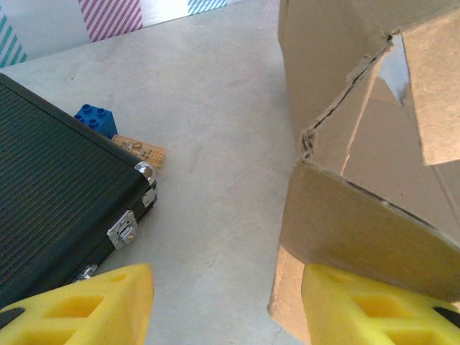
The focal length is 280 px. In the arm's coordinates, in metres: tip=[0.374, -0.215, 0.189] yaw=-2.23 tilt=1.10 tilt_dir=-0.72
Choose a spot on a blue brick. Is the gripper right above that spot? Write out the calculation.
Blue brick: at (95, 119)
Where the gripper would land: (203, 340)
Gap right in the picture ≈ -0.119 m
Gap up in the picture ≈ 0.188 m
Picture right, in the arm's axes = (cos(yaw), sin(yaw)) = (cos(-2.23), sin(-2.23)) = (-0.612, -0.790)
Picture up, in the arm's axes = (-sin(yaw), cos(yaw)) = (0.790, -0.612)
Move = gap right × picture right + gap up × picture up = -0.119 × (-0.612, -0.790) + 0.188 × (0.790, -0.612) = (0.221, -0.021) m
Goal = tip + move = (0.374, -0.215) + (0.221, -0.021) = (0.595, -0.236) m
Length of the move = √(0.221² + (-0.021)²) = 0.222 m
Lined up (within 0.02 m)? 0.222 ≥ 0.02, so no
